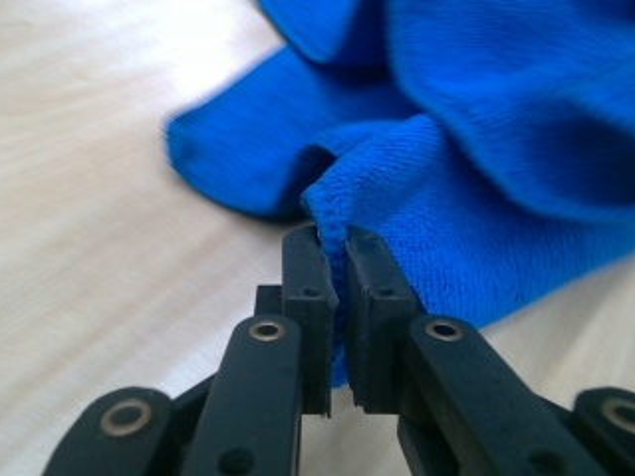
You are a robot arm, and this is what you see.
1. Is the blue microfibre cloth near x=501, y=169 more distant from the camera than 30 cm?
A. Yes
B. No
B
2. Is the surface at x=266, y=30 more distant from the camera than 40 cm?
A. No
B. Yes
A
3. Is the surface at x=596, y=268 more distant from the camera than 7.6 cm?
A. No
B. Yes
B
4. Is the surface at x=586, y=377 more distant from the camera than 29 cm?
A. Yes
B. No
B
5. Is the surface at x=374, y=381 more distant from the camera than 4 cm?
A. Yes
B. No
A
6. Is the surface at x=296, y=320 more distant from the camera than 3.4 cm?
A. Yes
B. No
A
